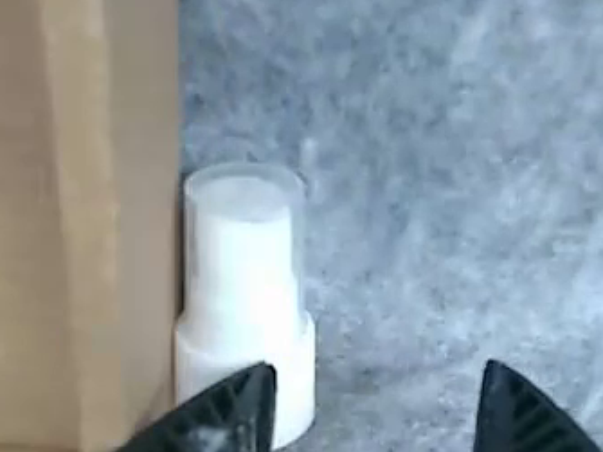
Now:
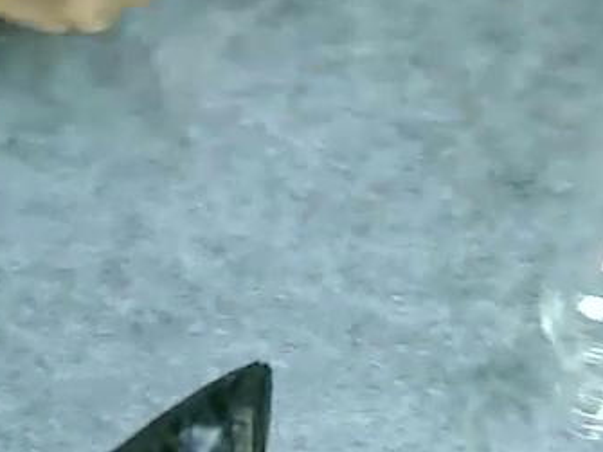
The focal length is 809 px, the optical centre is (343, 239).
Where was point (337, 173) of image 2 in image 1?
out of view
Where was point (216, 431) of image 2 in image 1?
on the gripper
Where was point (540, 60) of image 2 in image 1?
out of view
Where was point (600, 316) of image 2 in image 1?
out of view
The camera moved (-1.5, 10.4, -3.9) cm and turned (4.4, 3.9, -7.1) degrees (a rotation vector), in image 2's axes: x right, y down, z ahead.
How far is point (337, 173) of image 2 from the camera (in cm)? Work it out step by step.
Same point in image 1: out of view, so can't triangulate
Estimated depth ~ 20.1 cm
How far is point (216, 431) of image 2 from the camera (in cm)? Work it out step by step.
Same point in image 1: it moves with the camera, so can't triangulate
Estimated depth ~ 10.5 cm
